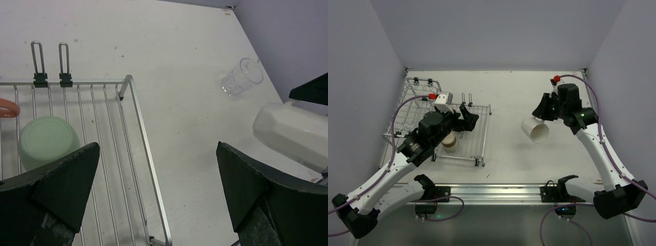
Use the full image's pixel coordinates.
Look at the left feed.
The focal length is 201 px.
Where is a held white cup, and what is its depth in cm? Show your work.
Position in the image: (294, 133)
Edges: (284, 155), (307, 111)
Span in the image = sqrt((307 - 284)**2 + (155 - 111)**2) = 50 px
Real span ~ 7.2 cm
Distance = focal length * real span / span in the image = 201 * 7.2 / 50 = 28.9 cm
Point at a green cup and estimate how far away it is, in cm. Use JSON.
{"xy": [48, 141], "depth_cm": 21.8}
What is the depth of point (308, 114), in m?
0.281
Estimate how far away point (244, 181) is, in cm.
9.9
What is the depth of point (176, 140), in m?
0.467
